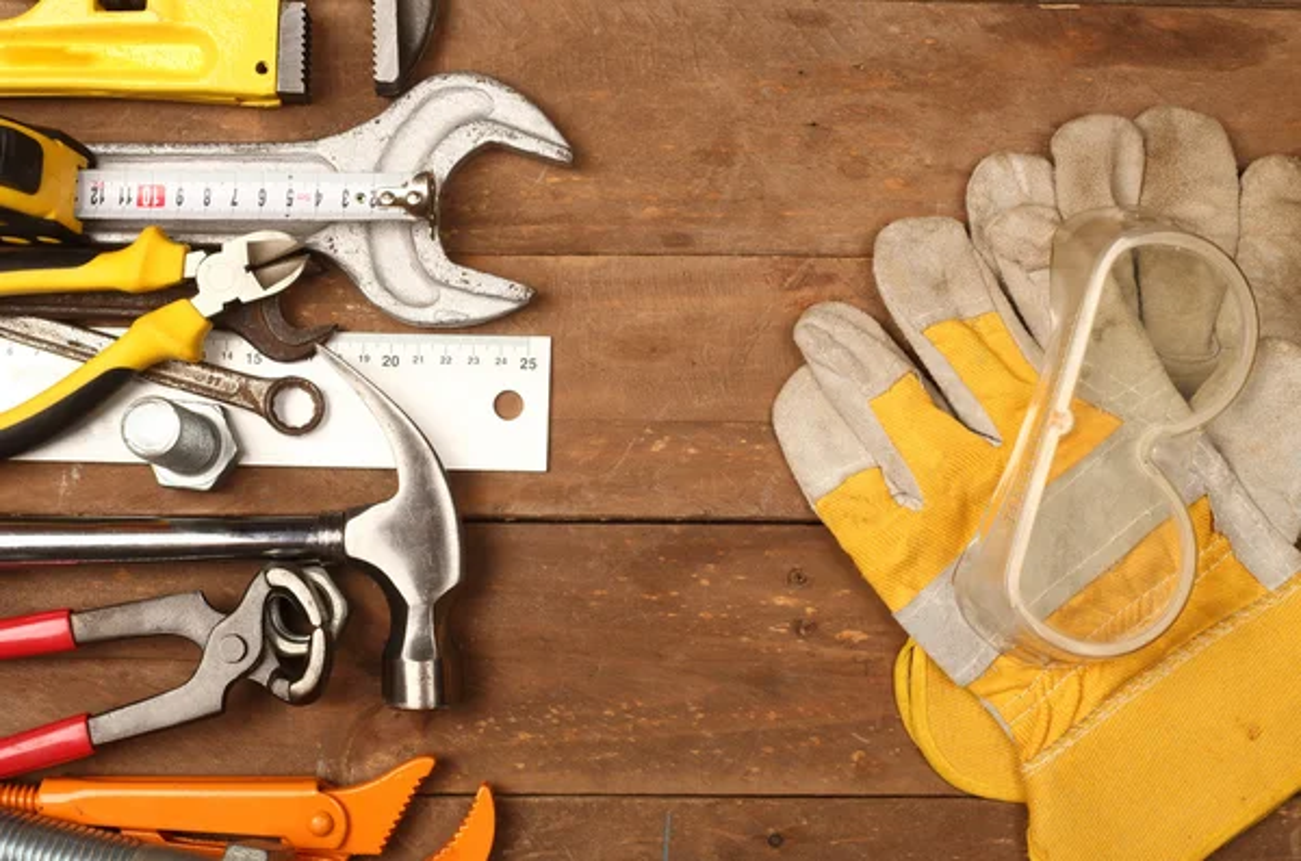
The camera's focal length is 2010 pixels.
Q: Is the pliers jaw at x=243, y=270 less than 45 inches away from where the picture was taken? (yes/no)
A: yes
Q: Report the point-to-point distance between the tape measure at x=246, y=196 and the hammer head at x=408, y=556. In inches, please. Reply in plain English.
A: Roughly 5.8 inches.
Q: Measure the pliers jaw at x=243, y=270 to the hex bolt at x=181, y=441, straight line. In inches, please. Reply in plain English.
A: It comes to 2.6 inches.
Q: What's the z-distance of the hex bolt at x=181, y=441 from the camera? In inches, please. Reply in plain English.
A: Maybe 27.9 inches.
